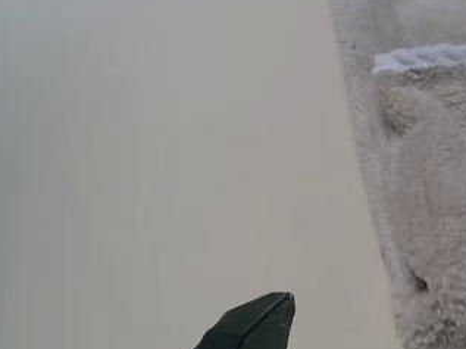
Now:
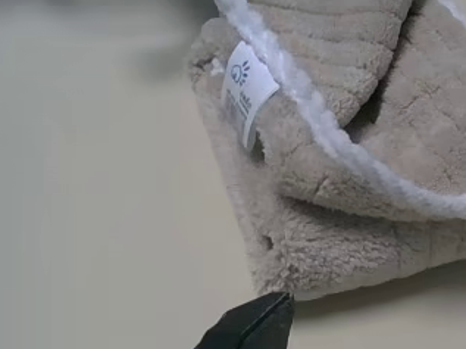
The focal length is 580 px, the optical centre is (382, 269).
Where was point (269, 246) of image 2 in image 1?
[421, 289]
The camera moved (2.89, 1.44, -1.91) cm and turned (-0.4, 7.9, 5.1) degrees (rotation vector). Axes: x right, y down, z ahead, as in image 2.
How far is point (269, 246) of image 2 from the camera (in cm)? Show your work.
Same point in image 1: (421, 289)
Lens distortion: small
With the camera's turn undone = (421, 289) rotated by (0.4, -7.9, -5.1) degrees = (342, 285)
Parallax in x = 342 - 269 = 73 px
Pixels from centre = 342 - 382 = -40 px
Depth = (focal length · move right - pixels from centre · move ahead) / parallax = (580 · 2.89 - (-40) · (-1.91)) / 73 = (1676.2 - 76.4) / 73 = 1599.8 / 73 = 21.9 cm
